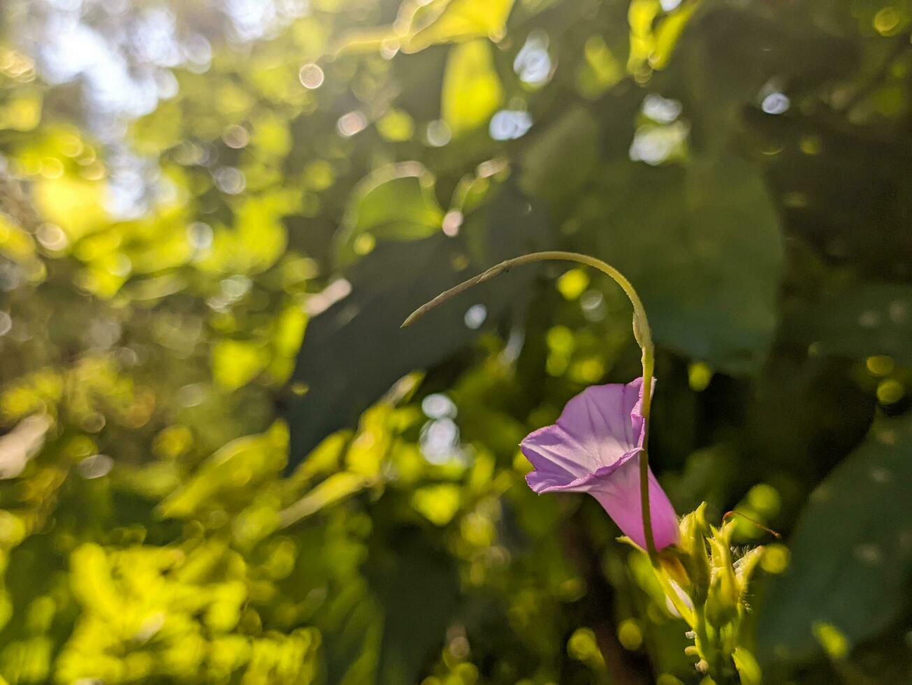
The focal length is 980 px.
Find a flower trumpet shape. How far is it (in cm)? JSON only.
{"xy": [602, 460], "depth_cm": 12.2}
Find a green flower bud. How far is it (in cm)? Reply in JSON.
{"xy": [695, 553], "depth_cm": 11.7}
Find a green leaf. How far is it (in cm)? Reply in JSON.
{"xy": [393, 300], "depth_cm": 16.5}
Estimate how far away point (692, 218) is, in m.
0.159
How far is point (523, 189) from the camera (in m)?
0.169
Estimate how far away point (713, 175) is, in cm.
15.9
